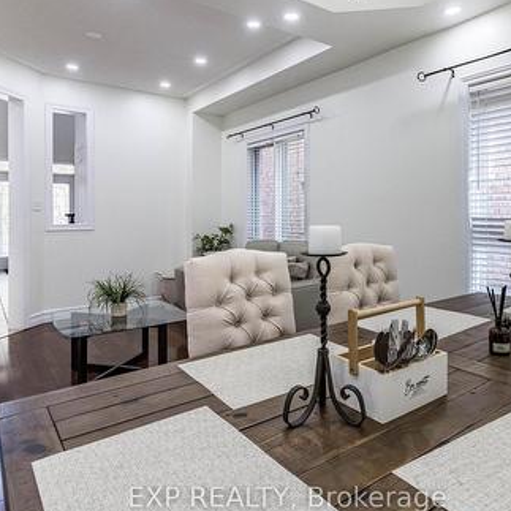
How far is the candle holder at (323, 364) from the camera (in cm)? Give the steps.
Opposite edges: (317, 254), (323, 415)
Actual size ≈ 34.9 cm
Size in the image = √((323 - 317)² + (415 - 254)²) = 161 px
Focal length ≈ 430 px
Distance = focal length · actual size / size in the image = 430 · 34.9 / 161 = 93.2 cm
